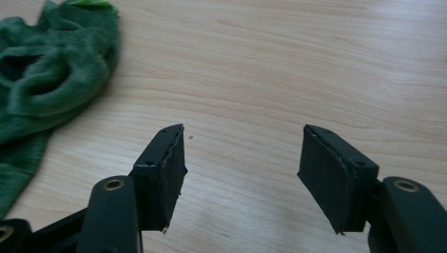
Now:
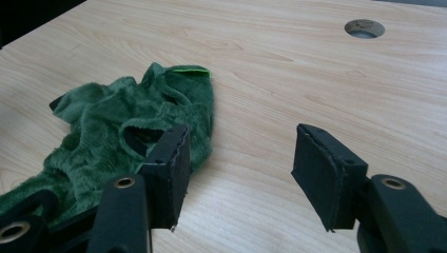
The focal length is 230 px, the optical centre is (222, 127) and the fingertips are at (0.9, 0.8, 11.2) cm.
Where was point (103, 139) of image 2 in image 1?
out of view
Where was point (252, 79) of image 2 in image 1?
[164, 13]
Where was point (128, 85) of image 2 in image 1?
[13, 25]
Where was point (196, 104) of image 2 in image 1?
[89, 29]
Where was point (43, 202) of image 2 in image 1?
out of view
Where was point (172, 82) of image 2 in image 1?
[66, 14]
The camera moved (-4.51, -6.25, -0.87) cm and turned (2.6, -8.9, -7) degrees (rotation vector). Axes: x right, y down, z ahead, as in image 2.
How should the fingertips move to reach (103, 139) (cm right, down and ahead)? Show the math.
In image 1: out of view, so can't triangulate
Depth ≈ 20.6 cm
Right of the camera = (x − centre x) × depth / focal length = (103 − 222) × 20.6 / 230 = -10.7 cm
Down from the camera = (y − centre y) × depth / focal length = (139 − 127) × 20.6 / 230 = 1.1 cm
From the fingertips = (right, down, depth) − fingertips = (-10.7, 1.1, 20.6) − (0.9, 0.8, 11.2) = (-11.6, 0.3, 9.4) cm
Between the fingers? no
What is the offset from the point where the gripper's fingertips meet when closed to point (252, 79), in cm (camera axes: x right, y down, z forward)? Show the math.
In image 1: (164, 13)
Lens distortion: small
Corrected for the turn = (164, 13) rotated by (-2.6, 8.9, 7) degrees = (215, 24)
Shift in y = 24 − 79 = -55 px
Pixels from centre = 24 − 127 = -103 px
Depth = (focal length × move down − pixels from centre × move ahead) / shift = (230 × (-6.25) − (-103) × (-0.87)) / (-55) = (-1437.5 − 89.61) / (-55) = -1527.11 / (-55) = 27.8 cm
Right of the camera = (x − centre x) × depth / focal length = (252 − 222) × 27.8 / 230 = 3.6 cm
Down from the camera = (y − centre y) × depth / focal length = (79 − 127) × 27.8 / 230 = -5.8 cm
From the fingertips = (right, down, depth) − fingertips = (3.6, -5.8, 27.8) − (0.9, 0.8, 11.2) = (2.7, -6.6, 16.6) cm
Between the fingers? no
